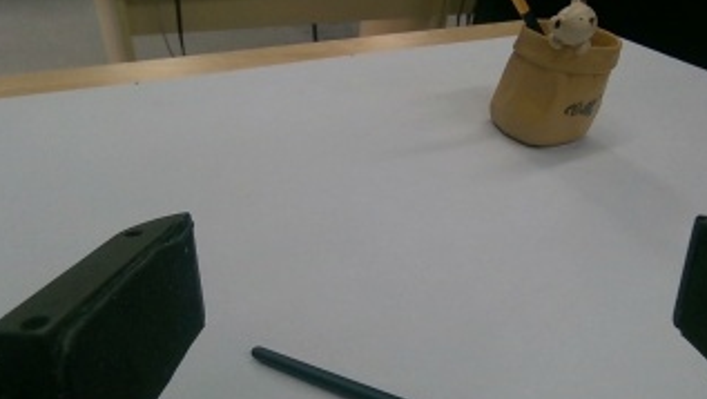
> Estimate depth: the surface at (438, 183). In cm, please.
31 centimeters.
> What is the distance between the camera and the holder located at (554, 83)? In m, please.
0.34 meters from the camera.
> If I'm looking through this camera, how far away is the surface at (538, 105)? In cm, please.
Roughly 35 centimeters.
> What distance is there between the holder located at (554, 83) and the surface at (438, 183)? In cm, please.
Around 12 centimeters.
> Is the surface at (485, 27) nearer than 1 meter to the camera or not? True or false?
True
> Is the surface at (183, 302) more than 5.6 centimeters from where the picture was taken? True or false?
True
